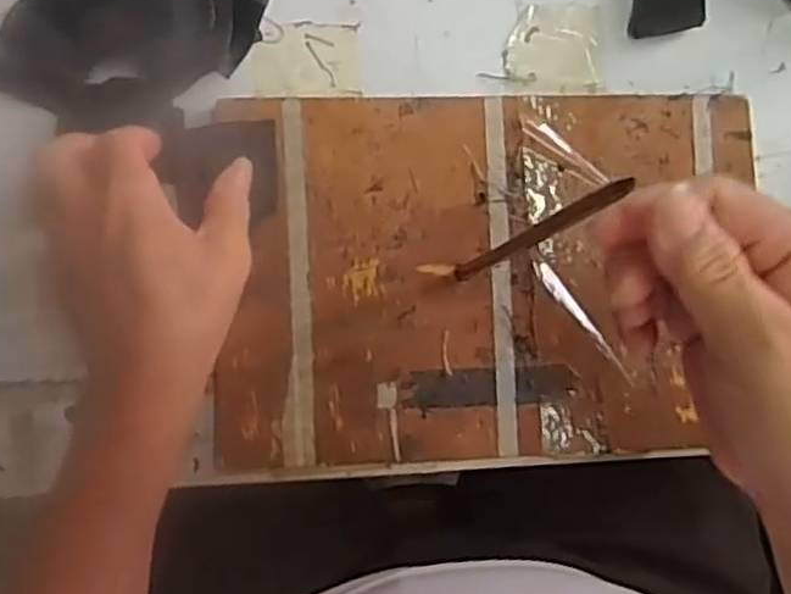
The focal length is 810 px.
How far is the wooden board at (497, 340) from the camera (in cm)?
40.4
